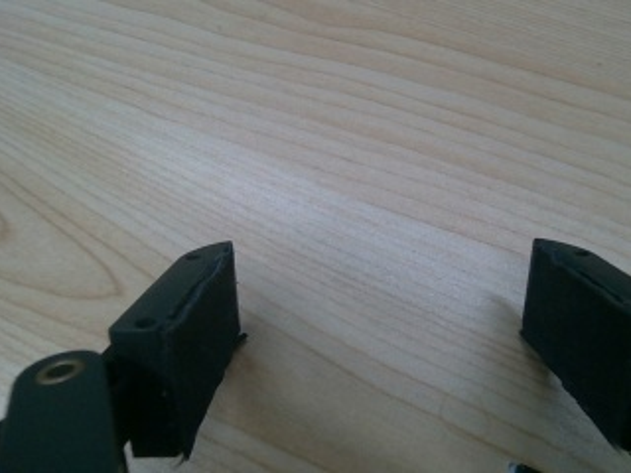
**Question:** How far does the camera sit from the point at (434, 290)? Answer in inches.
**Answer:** 4.4 in

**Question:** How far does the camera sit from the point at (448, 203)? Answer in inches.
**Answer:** 4.9 in

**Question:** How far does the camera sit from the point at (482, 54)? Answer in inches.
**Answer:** 6.1 in

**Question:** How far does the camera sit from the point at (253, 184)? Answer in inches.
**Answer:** 5.2 in

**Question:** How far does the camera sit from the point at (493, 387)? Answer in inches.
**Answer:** 3.8 in

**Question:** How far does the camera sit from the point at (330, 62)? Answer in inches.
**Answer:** 6.2 in

